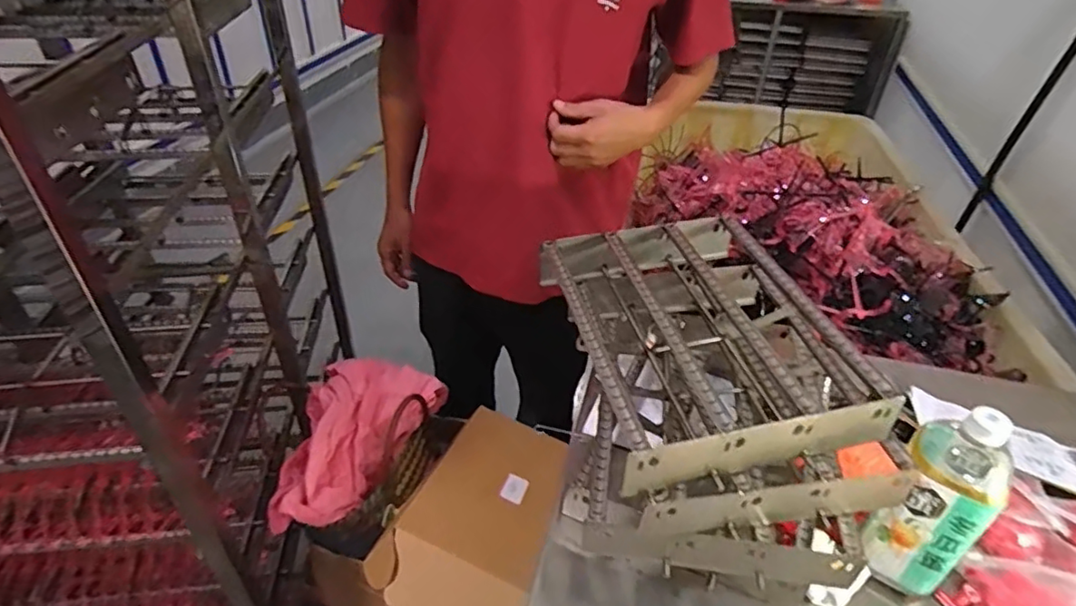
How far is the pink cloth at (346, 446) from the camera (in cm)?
91.5
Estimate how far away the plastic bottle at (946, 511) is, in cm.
57.6
